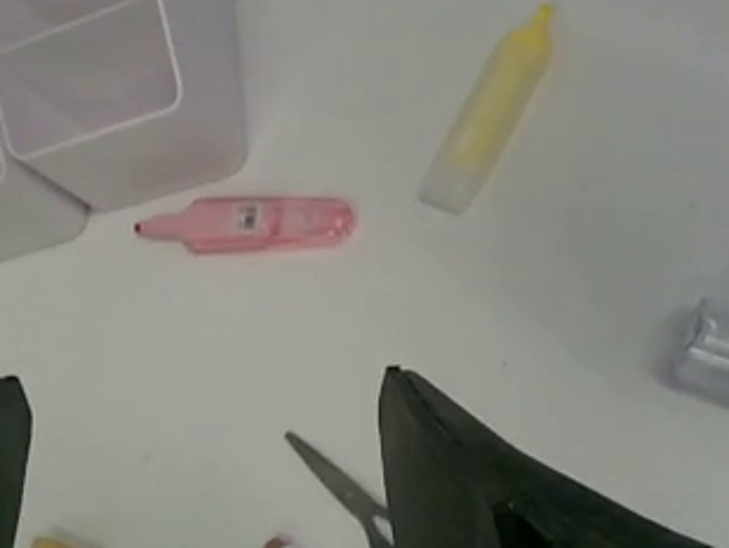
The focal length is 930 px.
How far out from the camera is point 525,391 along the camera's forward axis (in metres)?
0.38

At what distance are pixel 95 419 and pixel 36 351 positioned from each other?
0.180 ft

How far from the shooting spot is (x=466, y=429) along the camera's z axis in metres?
0.12

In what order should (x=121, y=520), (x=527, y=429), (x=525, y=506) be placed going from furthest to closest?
(x=121, y=520), (x=527, y=429), (x=525, y=506)

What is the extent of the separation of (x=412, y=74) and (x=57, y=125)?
18.0cm

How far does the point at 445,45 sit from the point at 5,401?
0.35m

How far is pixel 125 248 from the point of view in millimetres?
467

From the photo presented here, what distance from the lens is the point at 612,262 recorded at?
39.1 centimetres

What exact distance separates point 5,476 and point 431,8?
0.38 metres

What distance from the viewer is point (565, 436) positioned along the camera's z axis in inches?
14.73

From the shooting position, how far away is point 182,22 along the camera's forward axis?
1.348 feet

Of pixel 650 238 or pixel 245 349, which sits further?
pixel 245 349

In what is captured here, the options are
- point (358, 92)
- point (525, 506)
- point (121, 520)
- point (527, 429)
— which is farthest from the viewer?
point (358, 92)

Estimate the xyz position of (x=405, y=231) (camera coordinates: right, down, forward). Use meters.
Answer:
(0.017, -0.019, 0.423)

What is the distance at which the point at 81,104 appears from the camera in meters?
0.46

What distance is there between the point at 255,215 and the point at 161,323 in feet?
0.23

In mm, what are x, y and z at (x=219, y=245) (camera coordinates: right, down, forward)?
(-70, -14, 441)

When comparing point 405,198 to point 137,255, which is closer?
point 405,198

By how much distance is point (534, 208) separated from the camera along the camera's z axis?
1.340 ft

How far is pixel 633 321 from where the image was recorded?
38.1cm

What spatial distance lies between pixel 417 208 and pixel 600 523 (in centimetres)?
34.0

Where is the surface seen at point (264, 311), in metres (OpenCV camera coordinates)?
(-0.047, 0.017, 0.432)

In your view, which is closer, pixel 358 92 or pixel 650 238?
pixel 650 238
